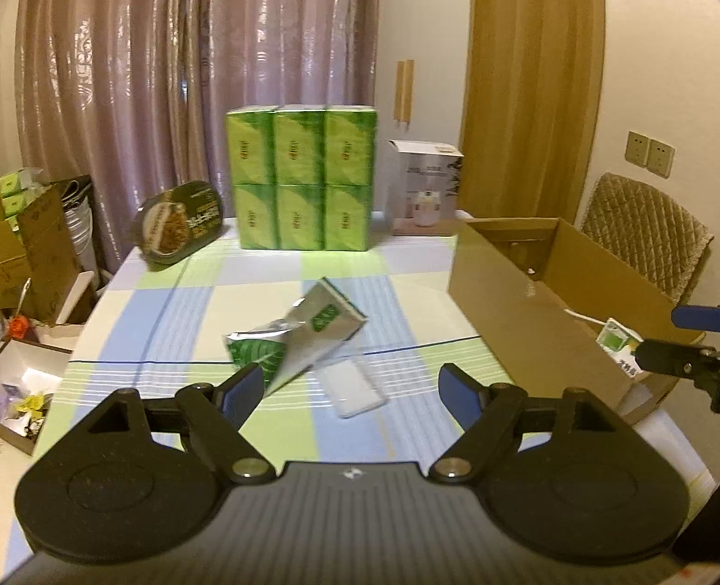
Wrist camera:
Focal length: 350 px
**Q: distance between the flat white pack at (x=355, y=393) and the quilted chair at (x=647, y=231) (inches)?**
33.5

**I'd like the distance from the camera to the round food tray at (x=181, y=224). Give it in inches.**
22.4

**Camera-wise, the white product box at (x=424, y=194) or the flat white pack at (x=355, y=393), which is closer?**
flat white pack

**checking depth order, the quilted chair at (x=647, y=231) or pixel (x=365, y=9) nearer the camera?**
quilted chair at (x=647, y=231)

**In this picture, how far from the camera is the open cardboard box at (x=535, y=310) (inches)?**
13.2

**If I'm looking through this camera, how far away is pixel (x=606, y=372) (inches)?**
9.5

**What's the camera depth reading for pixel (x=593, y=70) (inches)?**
27.4

